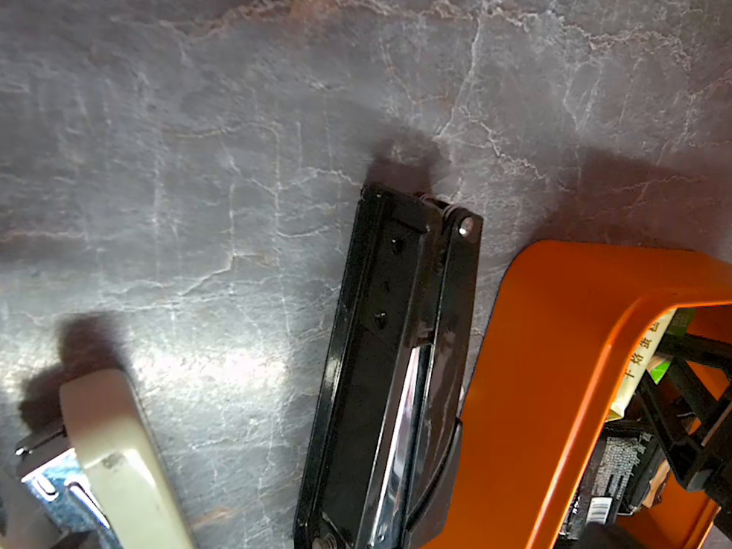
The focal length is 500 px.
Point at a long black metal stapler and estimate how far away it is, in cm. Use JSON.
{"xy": [385, 446], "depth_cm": 17.1}
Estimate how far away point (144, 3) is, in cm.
12.0
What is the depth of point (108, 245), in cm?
13.5
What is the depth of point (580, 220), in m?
0.23
